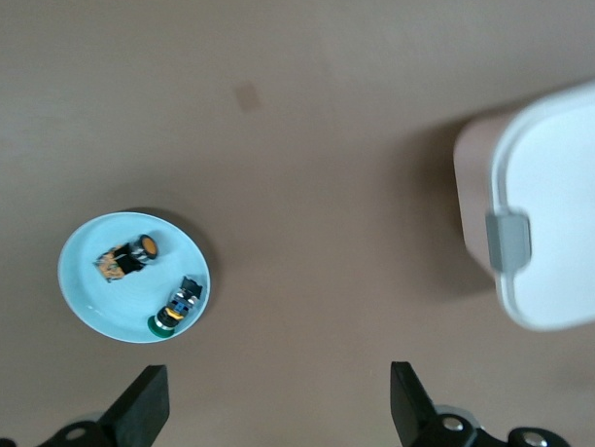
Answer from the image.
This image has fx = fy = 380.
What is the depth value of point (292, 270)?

51.1 centimeters

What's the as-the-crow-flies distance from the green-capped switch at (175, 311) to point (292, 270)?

15.9 centimeters

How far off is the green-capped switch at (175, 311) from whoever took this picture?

48.0 centimeters

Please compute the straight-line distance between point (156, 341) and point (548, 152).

50.4 centimeters

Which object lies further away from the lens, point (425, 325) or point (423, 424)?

Point (425, 325)

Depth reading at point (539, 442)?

9.1 centimeters

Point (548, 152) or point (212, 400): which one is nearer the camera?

Point (548, 152)

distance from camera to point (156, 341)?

51.2 centimeters

